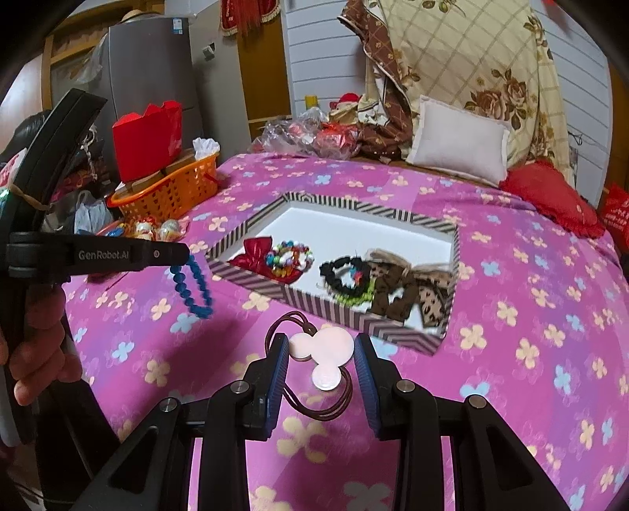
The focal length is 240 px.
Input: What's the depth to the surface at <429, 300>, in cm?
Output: The distance from the camera to the surface at <429, 300> is 24.5 cm.
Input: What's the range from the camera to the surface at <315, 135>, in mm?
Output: From where the picture was taken, the surface at <315, 135> is about 908 mm away.
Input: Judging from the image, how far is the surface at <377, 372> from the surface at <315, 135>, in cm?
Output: Measured point to point, the surface at <377, 372> and the surface at <315, 135> are 105.1 cm apart.
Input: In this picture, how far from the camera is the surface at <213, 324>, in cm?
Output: The distance between the lens and the surface at <213, 324> is 28.3 cm.
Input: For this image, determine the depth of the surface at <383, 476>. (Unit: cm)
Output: The depth of the surface at <383, 476> is 14.5 cm.
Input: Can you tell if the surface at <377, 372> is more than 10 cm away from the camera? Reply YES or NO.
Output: NO
